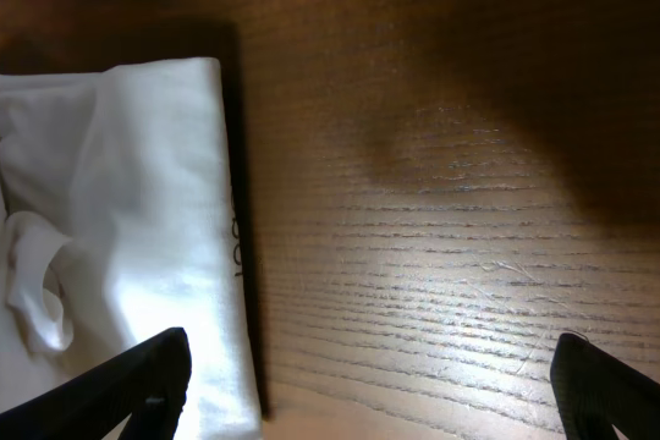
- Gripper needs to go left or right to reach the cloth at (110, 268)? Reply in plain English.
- In the photo, the cloth at (110, 268) is found to the left of the gripper.
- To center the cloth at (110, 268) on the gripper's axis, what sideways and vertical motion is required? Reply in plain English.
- In the gripper frame, pointing the fingers straight at the cloth at (110, 268) calls for a shift of 127 millimetres left and 30 millimetres down.
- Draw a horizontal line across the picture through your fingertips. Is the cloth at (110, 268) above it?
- Yes.
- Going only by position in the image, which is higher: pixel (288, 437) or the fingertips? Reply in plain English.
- In the image, the fingertips appear higher than pixel (288, 437).
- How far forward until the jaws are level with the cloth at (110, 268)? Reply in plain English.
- The fingertips would come level with the cloth at (110, 268) after a forward move of 91 millimetres.
